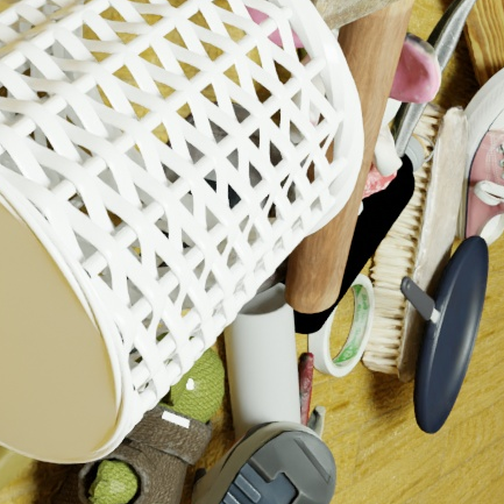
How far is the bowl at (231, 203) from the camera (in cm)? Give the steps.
Edges: (274, 114), (272, 285)
Physical span parallel to the image plane: about 11.8 cm
Span in the image = sqrt((274 - 272)^2 + (285 - 114)^2) = 171 px
Focal length: about 1070 px
Depth = focal length * physical span / span in the image = 1070 * 11.8 / 171 = 73.8 cm
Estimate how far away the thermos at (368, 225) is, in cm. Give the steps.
Edges: (420, 147), (299, 333)
Physical span parallel to the image plane: about 18.5 cm
Span in the image = sqrt((420 - 299)^2 + (333 - 147)^2) = 222 px
Depth = focal length * physical span / span in the image = 1070 * 18.5 / 222 = 89.2 cm
